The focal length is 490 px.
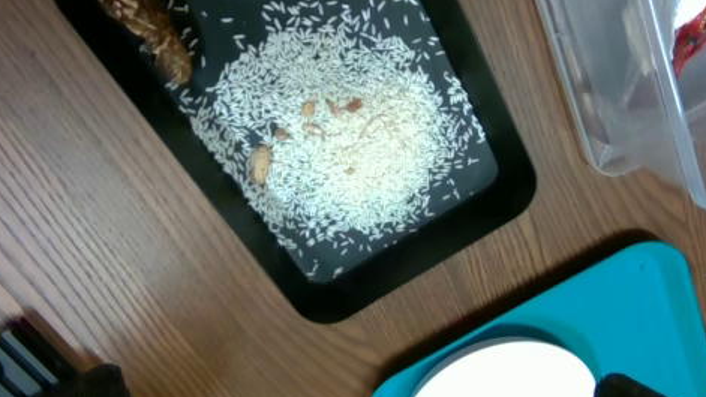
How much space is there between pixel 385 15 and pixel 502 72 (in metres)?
0.091

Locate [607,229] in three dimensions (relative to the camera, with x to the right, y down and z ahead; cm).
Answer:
(21.0, 2.6, 39.3)

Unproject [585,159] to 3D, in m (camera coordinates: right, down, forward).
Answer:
(0.178, -0.030, 0.368)

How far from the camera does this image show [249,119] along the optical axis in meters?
0.319

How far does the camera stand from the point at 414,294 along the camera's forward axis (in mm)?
386

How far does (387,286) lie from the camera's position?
0.362 metres

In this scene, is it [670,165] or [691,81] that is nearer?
[670,165]

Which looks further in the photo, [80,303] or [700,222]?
[700,222]

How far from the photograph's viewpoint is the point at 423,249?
1.195ft

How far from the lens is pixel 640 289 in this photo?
1.366ft

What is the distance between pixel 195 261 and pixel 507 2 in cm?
27.7

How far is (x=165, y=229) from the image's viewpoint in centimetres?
33.8

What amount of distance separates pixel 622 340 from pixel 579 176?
0.580ft

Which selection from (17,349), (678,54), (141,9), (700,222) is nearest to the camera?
(141,9)

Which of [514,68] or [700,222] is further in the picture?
[700,222]

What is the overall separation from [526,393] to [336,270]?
221mm

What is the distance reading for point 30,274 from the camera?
1.098 feet

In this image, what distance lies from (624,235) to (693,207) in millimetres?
64

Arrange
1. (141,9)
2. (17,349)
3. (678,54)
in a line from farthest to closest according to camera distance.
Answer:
(17,349)
(678,54)
(141,9)

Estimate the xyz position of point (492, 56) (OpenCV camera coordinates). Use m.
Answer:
(0.095, -0.096, 0.332)

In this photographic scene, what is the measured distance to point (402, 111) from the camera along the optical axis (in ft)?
1.091

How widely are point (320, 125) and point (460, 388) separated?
26.2 centimetres

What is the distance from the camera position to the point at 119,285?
1.138ft
